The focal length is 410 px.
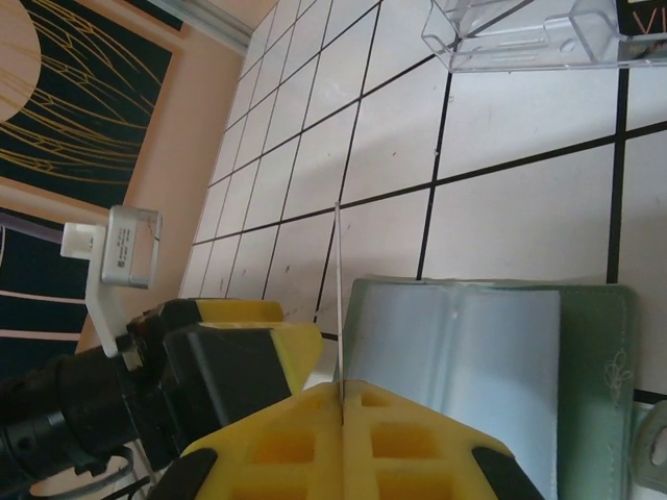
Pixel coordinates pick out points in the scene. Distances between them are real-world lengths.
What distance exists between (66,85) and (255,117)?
0.323 m

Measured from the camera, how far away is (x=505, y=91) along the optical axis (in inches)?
8.73

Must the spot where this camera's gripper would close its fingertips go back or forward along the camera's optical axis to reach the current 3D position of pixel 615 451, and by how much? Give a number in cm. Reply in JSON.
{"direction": "forward", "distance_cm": 4.2}

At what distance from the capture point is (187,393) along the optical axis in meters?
0.181

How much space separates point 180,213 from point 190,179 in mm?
62

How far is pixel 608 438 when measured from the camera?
0.138 m

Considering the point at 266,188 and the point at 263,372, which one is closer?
the point at 263,372

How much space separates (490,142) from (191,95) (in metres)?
0.662

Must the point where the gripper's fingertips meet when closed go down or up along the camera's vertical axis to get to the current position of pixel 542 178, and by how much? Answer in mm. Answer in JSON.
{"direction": "up", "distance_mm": 69}

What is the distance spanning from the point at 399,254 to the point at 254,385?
119 mm

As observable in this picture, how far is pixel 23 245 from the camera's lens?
598 millimetres

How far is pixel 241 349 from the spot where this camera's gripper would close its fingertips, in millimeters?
102

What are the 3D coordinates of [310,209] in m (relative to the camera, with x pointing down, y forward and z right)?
(-0.040, 0.368, -0.021)

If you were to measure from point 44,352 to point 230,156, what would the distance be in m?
0.402

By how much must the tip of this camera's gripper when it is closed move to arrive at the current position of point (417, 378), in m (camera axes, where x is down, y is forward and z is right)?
(0.030, 0.119, 0.041)

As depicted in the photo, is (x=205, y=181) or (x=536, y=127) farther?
(x=205, y=181)

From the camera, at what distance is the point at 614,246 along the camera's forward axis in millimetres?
156

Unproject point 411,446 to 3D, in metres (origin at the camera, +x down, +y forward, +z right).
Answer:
(0.033, 0.071, 0.014)

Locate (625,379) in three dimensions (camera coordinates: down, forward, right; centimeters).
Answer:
(4.3, 13.9, 10.0)

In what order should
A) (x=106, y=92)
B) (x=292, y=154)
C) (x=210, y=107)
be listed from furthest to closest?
(x=210, y=107) → (x=106, y=92) → (x=292, y=154)

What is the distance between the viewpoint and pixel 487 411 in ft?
0.577

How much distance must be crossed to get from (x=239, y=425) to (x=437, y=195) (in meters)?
0.199

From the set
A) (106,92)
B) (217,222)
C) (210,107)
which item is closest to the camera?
(217,222)

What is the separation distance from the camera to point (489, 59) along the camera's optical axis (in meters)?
0.238

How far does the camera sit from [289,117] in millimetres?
473

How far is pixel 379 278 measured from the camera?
265 mm
